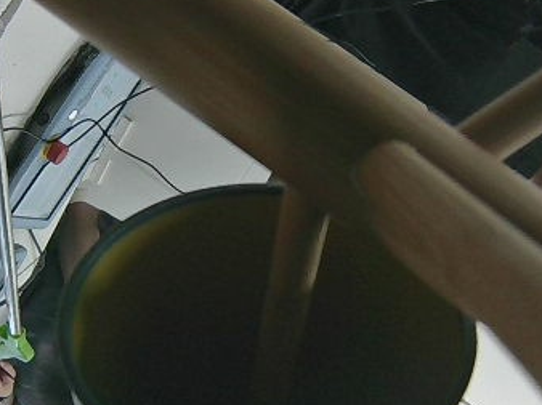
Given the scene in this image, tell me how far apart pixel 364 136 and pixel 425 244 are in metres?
0.027

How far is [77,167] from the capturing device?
1.080m

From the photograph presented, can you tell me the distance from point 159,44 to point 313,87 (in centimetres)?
2.6

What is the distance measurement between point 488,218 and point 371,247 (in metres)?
0.066

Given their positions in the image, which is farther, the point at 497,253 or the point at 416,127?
the point at 416,127

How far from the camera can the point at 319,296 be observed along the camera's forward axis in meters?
0.176

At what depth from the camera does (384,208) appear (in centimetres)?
11.2

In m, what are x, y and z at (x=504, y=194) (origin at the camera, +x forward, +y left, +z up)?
(0.123, -0.037, 0.001)

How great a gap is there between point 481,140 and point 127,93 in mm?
988

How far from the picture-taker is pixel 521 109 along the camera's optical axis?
0.137 metres

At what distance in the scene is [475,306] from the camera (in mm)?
95

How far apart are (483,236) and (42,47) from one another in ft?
2.559

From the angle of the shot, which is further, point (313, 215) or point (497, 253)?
point (313, 215)

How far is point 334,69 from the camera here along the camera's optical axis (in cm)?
12.5

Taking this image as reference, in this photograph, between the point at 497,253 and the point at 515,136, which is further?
the point at 515,136

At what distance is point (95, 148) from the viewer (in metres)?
1.092

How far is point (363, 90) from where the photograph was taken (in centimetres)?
12.5

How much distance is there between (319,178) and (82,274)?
2.26 inches

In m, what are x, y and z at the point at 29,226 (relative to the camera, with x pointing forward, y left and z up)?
(1.033, 0.341, -0.034)

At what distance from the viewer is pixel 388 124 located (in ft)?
0.405

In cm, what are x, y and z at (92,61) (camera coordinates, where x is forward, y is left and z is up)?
(89.0, 21.4, 16.9)
